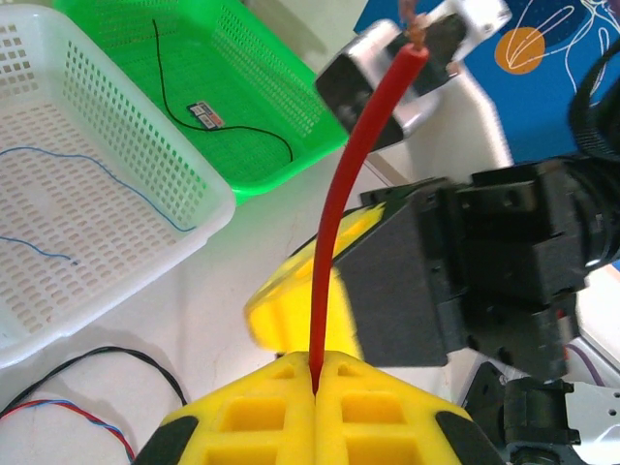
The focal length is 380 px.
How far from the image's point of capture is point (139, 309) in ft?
1.357

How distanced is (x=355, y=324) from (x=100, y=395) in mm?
348

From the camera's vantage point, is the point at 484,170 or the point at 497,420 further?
the point at 497,420

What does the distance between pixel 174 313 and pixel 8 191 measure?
227 mm

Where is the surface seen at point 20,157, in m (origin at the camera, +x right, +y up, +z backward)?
(-0.338, 0.087, -0.440)

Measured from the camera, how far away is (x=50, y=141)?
0.463 meters

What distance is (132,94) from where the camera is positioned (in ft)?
1.386

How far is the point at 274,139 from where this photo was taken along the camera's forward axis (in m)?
0.610

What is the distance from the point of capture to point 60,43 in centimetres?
44.4

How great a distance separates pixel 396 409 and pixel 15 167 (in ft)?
1.699

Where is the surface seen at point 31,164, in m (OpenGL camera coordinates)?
(-0.326, 0.079, -0.441)

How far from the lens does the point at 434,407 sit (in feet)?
0.215

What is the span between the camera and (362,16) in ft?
2.019

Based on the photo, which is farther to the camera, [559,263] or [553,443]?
[553,443]

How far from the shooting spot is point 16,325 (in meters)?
0.360

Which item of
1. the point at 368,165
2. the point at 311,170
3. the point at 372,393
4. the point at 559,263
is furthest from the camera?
the point at 368,165

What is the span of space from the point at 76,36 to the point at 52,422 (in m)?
0.409
